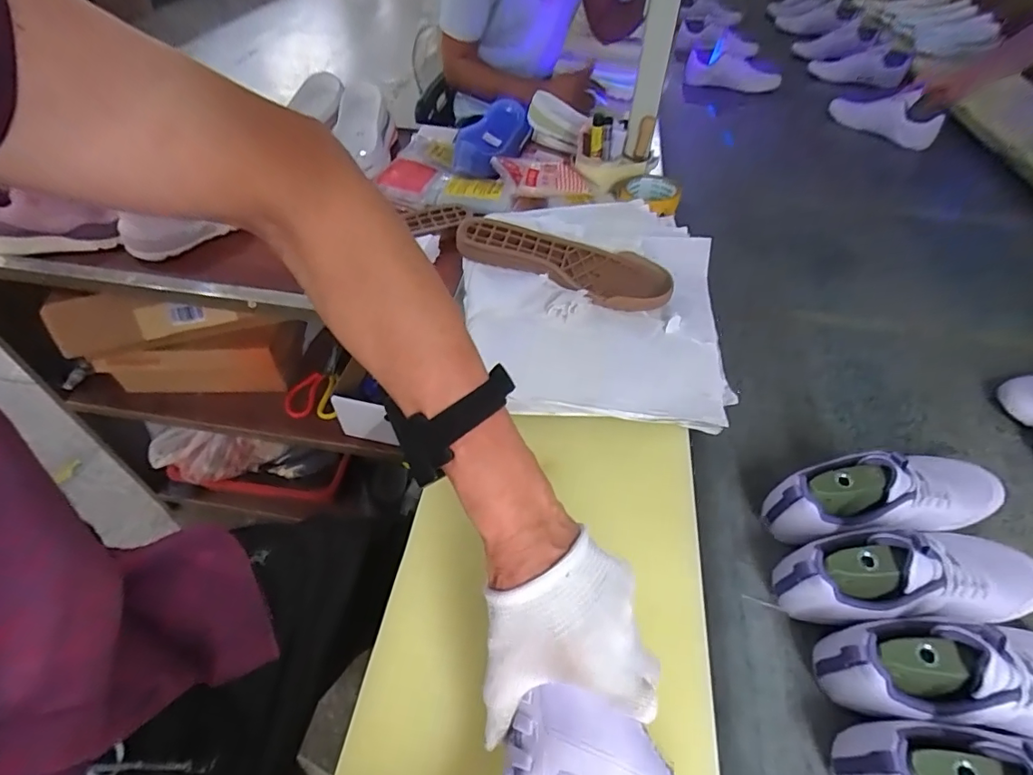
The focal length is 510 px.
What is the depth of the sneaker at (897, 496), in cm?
53.1
